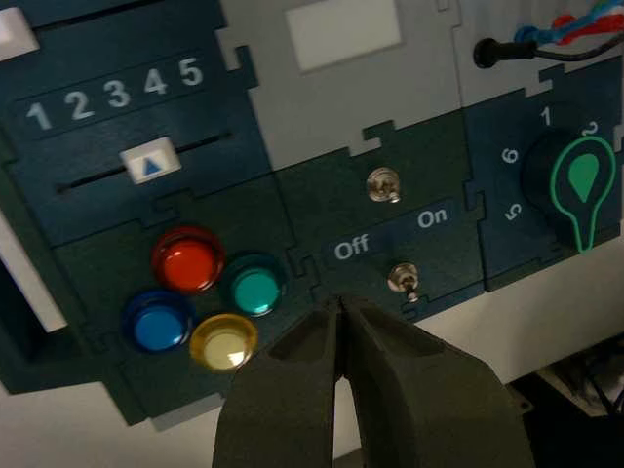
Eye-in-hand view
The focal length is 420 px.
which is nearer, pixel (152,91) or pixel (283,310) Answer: pixel (152,91)
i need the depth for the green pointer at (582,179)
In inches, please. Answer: 8.5 inches
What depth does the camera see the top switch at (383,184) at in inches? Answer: 8.1 inches
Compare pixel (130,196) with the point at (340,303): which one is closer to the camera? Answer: the point at (340,303)
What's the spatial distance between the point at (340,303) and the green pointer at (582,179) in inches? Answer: 6.5 inches
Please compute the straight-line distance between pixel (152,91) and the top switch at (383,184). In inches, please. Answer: 4.3 inches
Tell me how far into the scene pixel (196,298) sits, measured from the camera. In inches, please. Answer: 7.8 inches
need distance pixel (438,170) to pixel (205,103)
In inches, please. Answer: 4.6 inches
